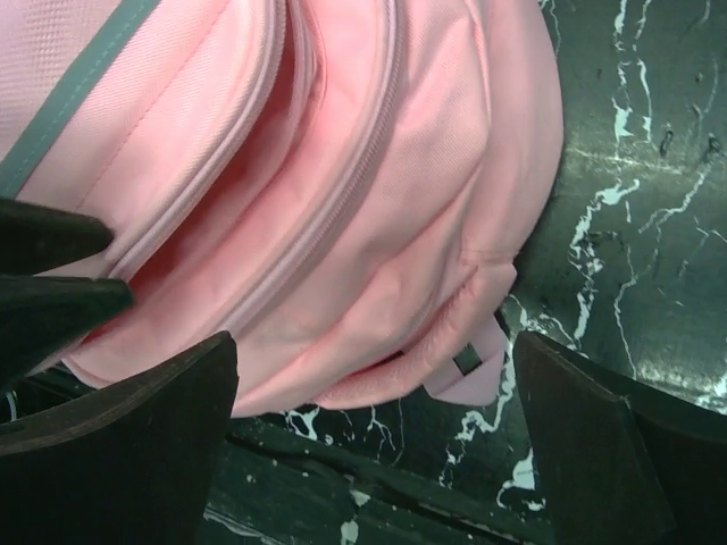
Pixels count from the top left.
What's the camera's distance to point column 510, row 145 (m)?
0.204 meters
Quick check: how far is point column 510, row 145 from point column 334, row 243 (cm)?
8.5 centimeters
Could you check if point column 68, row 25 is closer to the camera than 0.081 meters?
No
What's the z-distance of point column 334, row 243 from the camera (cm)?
19.0 centimeters
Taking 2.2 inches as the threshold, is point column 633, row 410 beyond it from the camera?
Yes
